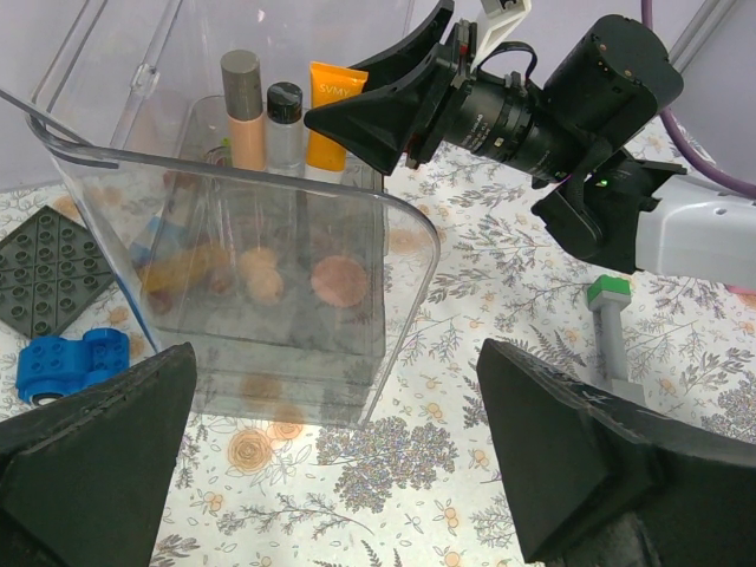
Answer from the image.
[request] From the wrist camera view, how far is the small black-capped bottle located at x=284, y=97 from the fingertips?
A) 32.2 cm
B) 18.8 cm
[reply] A
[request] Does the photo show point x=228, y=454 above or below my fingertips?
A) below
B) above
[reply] A
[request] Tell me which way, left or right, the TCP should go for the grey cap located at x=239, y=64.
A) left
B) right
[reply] A
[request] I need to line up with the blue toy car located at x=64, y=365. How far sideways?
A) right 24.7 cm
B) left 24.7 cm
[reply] B
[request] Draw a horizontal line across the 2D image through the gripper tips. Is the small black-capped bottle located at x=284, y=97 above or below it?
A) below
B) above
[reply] B
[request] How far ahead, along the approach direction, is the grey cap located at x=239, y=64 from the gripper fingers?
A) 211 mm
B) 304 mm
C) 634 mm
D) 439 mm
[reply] B
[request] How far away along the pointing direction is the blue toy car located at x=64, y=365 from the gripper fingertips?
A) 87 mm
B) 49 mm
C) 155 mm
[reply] C
